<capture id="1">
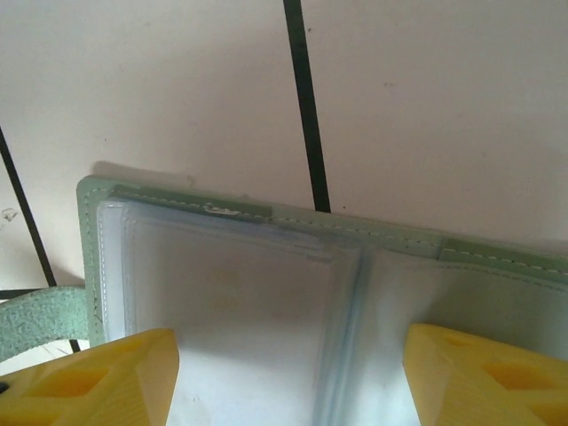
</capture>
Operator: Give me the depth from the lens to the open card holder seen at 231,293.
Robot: 9.4 cm or so.
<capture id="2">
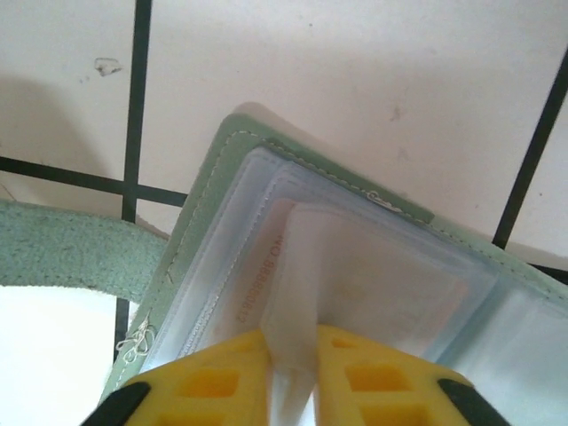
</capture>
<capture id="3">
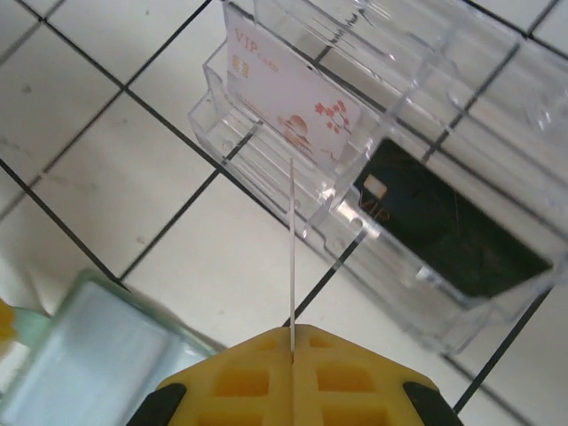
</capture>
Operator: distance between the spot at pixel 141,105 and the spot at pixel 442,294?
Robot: approx 23.7 cm
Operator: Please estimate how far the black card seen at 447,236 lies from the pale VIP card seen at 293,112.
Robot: Roughly 9.8 cm.
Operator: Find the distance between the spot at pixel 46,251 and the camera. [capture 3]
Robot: The depth is 23.6 cm.
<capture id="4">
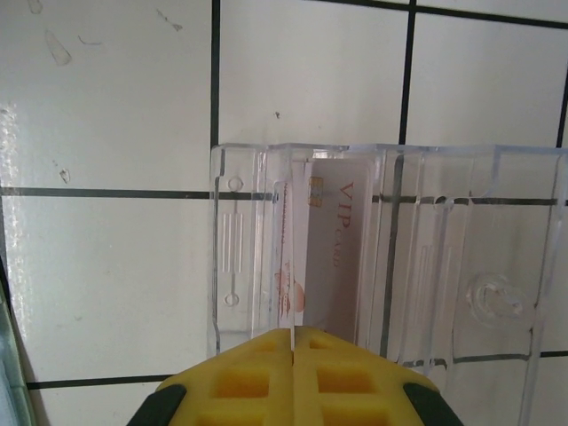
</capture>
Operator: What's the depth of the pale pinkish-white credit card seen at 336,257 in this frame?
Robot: 9.4 cm, roughly.
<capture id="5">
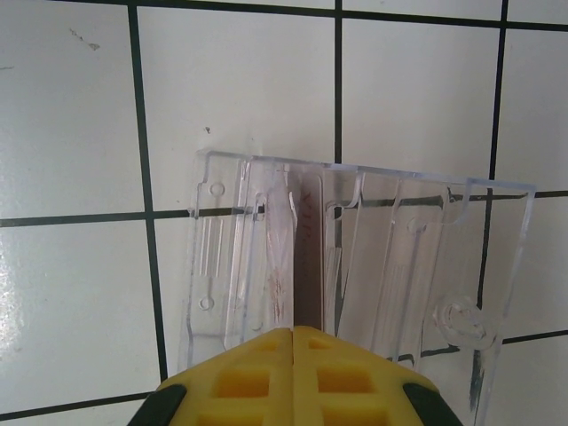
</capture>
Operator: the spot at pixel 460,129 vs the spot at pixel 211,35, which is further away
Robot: The spot at pixel 460,129, it's more distant.
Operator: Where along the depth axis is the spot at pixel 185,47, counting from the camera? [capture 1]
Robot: It's roughly 8.7 cm from the lens.
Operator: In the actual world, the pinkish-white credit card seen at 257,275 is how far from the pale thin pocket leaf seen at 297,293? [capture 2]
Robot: Around 1.1 cm.
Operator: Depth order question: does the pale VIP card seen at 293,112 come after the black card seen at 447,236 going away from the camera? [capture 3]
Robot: Yes.
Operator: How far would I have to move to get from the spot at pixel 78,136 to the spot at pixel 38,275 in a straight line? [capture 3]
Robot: It's about 10.1 cm.
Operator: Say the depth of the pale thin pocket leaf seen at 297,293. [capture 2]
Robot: Maybe 9.1 cm.
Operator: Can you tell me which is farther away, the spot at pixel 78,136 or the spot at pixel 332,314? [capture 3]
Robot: Farther: the spot at pixel 78,136
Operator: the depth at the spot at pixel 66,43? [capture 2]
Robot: About 8.5 cm.
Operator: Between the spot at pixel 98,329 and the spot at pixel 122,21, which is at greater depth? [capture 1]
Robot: Farther: the spot at pixel 98,329
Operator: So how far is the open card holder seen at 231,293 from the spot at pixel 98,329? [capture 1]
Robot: roughly 5.4 cm
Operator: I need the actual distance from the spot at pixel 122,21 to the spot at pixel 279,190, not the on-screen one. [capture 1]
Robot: approx 5.9 cm
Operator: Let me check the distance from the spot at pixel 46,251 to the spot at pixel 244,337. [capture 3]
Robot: Close to 14.8 cm.
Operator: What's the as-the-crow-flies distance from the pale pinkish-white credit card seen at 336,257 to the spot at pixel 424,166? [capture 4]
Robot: Roughly 12.5 cm.
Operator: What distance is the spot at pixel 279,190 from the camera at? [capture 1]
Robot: It's roughly 9.2 cm from the lens.
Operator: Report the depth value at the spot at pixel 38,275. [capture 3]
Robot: Close to 23.3 cm.
